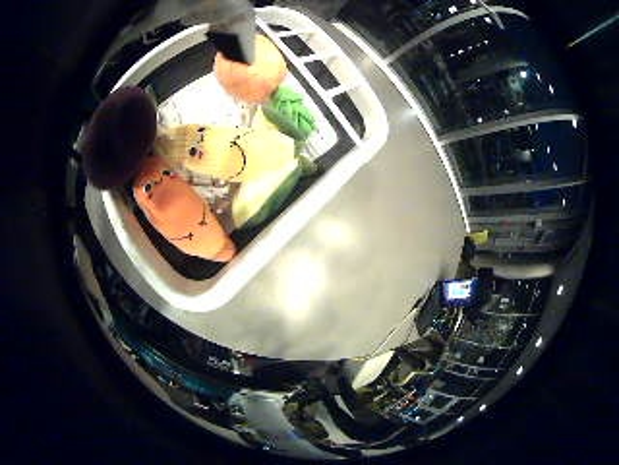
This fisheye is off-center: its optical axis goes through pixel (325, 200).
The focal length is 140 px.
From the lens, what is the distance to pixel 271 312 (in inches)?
8.60

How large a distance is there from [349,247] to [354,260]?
4.1 centimetres

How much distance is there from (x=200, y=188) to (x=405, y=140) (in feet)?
1.890

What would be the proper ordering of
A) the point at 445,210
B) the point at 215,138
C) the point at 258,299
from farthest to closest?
the point at 445,210 → the point at 258,299 → the point at 215,138

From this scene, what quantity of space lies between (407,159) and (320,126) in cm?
36.3

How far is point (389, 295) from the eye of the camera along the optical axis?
1.274 ft

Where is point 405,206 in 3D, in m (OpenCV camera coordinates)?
(0.251, 0.038, 0.442)

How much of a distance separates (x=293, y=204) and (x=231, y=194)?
0.078 m

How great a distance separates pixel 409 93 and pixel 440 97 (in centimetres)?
191.0

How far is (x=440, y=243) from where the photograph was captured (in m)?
0.615

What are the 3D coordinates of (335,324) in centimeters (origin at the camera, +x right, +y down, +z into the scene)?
(1.7, 32.2, 28.4)

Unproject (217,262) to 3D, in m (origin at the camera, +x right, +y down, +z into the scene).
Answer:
(-0.129, 0.079, 0.133)

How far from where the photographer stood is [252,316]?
199 mm

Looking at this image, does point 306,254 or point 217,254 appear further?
point 306,254

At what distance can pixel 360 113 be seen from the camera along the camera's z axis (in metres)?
0.219

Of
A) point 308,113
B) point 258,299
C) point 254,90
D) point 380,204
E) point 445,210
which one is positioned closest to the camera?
point 254,90

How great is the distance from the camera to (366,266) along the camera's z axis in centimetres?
34.2

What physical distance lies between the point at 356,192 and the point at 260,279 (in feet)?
0.888

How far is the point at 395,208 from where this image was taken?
413mm

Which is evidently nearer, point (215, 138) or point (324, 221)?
point (215, 138)

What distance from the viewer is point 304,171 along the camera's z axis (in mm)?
177

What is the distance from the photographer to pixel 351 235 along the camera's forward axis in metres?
0.323

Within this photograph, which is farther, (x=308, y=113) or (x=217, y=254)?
(x=308, y=113)
